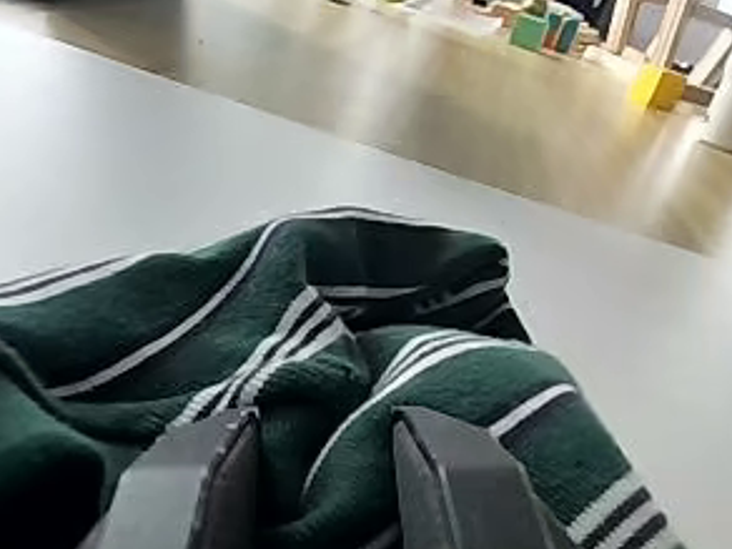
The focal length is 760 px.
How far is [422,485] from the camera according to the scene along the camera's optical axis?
0.075 m

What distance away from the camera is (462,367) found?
4.49 inches

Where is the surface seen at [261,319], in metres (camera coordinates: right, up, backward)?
(-0.017, -0.008, -0.128)

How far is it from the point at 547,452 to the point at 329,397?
0.103 ft

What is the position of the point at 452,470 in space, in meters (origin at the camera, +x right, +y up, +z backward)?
(0.009, -0.019, -0.075)

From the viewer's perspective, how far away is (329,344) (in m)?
0.124

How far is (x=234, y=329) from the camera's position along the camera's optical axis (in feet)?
0.412

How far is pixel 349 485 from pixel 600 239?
296 mm

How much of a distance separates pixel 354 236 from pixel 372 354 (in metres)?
0.030

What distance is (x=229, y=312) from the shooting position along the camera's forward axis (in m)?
0.128

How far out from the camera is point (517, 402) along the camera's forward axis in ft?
0.357

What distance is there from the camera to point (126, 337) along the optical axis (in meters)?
0.119

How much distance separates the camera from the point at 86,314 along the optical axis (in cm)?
11.9

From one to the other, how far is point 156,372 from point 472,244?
7.0 centimetres

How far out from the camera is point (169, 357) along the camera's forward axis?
0.393 ft

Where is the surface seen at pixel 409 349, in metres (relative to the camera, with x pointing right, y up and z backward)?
(0.007, -0.012, -0.124)
